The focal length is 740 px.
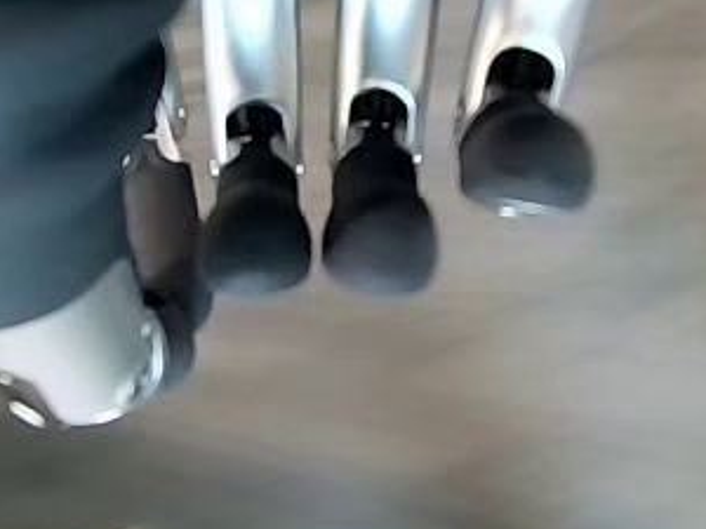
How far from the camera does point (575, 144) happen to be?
12.3 cm

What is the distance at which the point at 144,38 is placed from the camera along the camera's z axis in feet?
0.203

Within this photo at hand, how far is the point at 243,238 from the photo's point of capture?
0.118 m

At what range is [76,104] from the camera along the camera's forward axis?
0.061 meters

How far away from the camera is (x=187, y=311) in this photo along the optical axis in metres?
0.122

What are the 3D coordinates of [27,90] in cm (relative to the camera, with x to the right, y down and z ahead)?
(-2.6, -1.4, 5.6)

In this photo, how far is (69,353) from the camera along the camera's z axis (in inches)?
3.37

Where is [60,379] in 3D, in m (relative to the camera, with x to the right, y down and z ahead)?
(-0.036, 0.014, 0.089)

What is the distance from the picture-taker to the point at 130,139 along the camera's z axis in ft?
0.228

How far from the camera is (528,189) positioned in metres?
0.120

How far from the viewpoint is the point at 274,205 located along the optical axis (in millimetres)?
123
